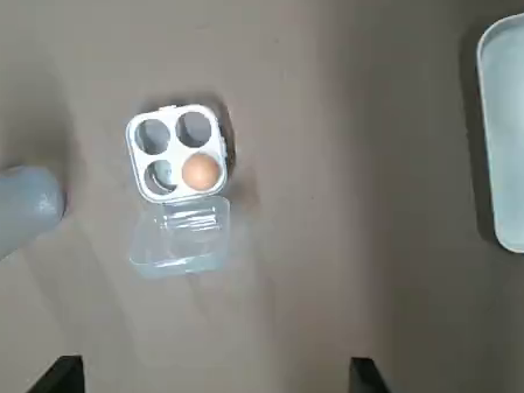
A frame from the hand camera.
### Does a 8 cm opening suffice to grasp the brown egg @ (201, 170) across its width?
yes

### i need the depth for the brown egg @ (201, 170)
48.4 cm

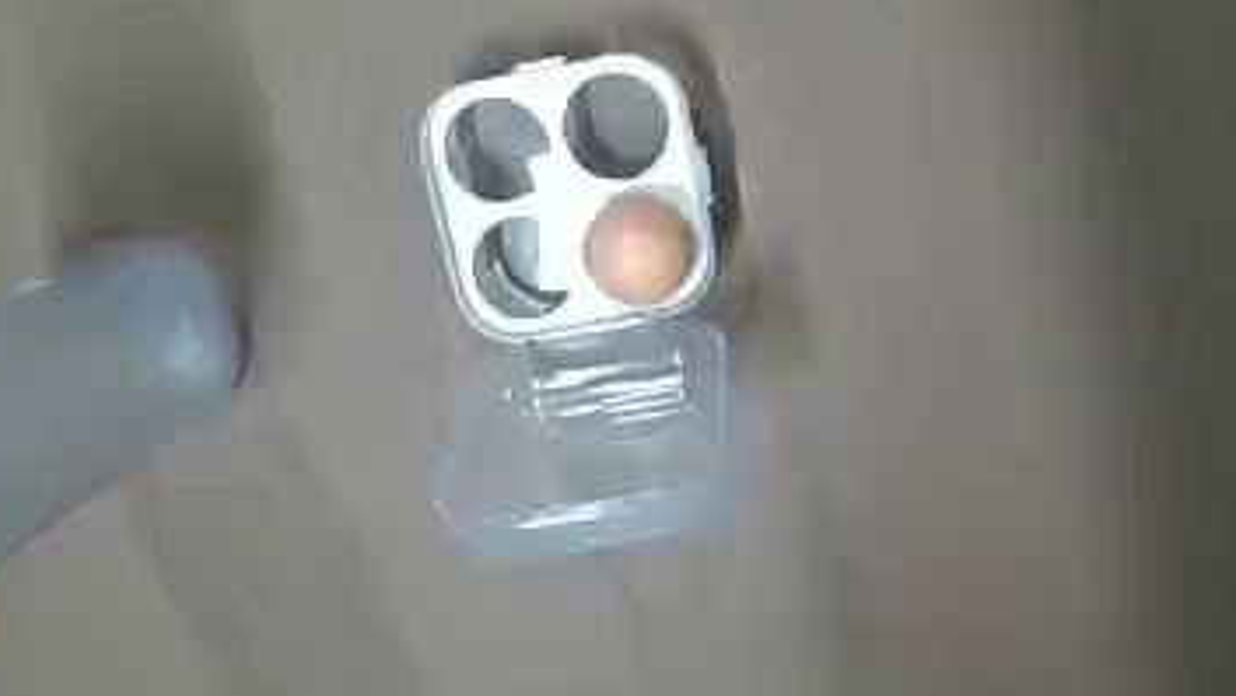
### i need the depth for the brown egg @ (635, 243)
49.7 cm

